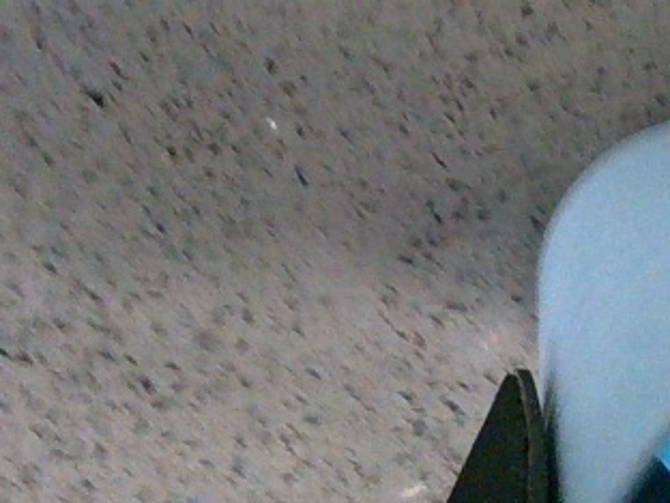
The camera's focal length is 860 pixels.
Between point (69, 476) and point (37, 130), what's the distance? (Unit: centimetres)
Answer:
Approximately 6.1 centimeters
Please report the distance between the lens and point (69, 476). (Unit: centimetres)
Answer:
Approximately 16.1 centimeters
Checking: how far is point (316, 478) from my camera right now? (Unit: centimetres)
Answer:
Approximately 16.0 centimeters
Determine the distance from point (295, 147) to point (316, 478). (Unit: centimetres)
Answer:
Approximately 6.1 centimeters
